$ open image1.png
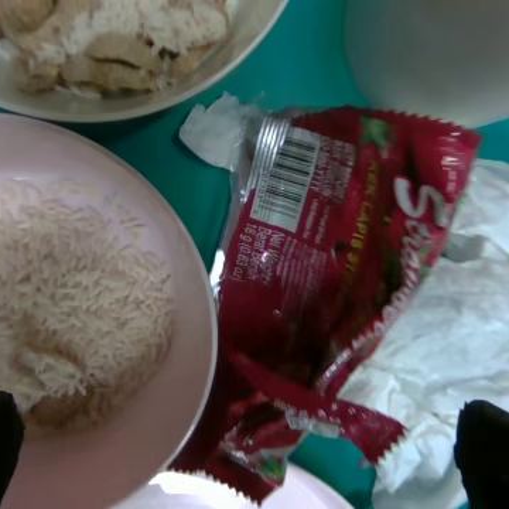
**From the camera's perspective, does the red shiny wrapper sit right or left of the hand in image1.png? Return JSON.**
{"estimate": "right"}

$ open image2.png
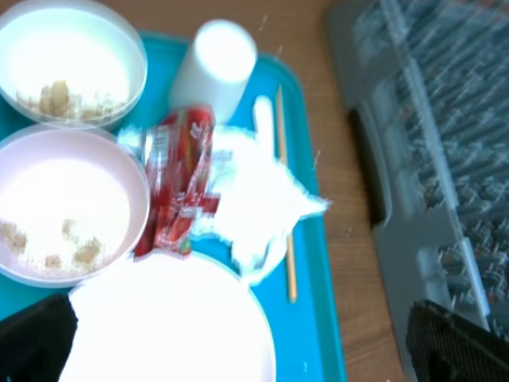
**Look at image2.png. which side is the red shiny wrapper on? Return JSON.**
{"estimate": "left"}

